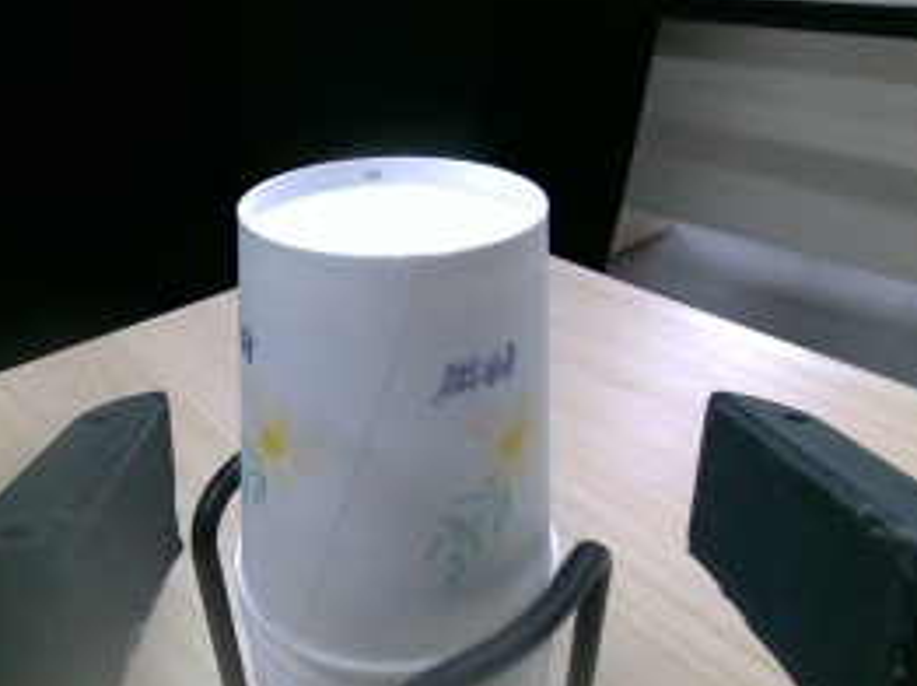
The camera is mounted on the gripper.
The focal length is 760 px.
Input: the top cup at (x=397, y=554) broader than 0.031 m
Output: yes
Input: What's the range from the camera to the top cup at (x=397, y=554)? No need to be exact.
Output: 13 cm
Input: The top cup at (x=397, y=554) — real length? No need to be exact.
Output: 10 cm
